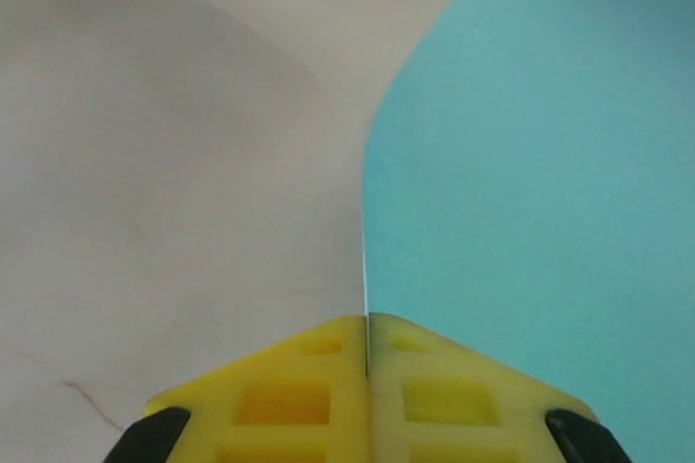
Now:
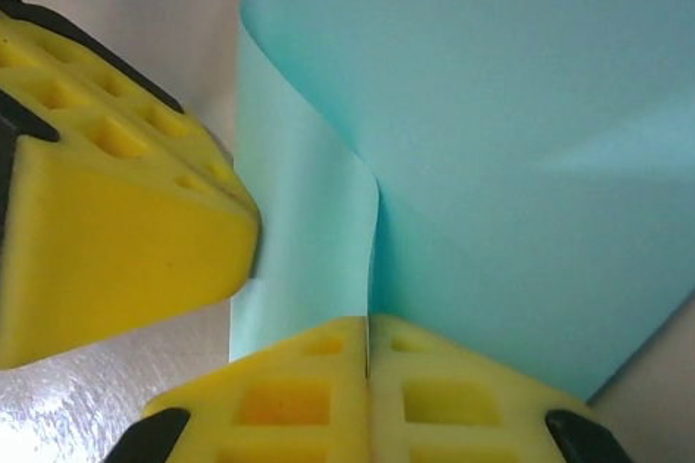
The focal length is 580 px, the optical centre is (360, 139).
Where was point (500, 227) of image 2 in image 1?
[657, 180]
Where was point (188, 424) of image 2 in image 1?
on the gripper
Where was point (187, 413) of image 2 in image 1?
on the gripper
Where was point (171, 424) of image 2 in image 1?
on the gripper
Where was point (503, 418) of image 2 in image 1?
on the gripper
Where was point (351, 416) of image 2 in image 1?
on the gripper
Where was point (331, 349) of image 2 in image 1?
on the gripper
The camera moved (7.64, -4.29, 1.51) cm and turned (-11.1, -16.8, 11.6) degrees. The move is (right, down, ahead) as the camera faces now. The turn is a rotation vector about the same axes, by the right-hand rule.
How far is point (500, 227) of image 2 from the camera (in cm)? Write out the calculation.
Same point in image 1: (657, 180)
Lens distortion: small
With the camera's turn undone = (657, 180) rotated by (11.1, 16.8, -11.6) degrees = (916, -34)
Disparity in x = 916 − 500 = 416 px
Pixels from centre = 916 − 360 = 556 px
Depth = (focal length × move right − pixels from centre × move ahead) / disparity = (580 × 7.64 − 556 × 1.51) / 416 = (4431.2 − 839.56) / 416 = 3591.64 / 416 = 8.6 cm
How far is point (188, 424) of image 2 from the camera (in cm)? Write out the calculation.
Same point in image 1: it moves with the camera, so can't triangulate
Depth by eye ≈ 6.1 cm
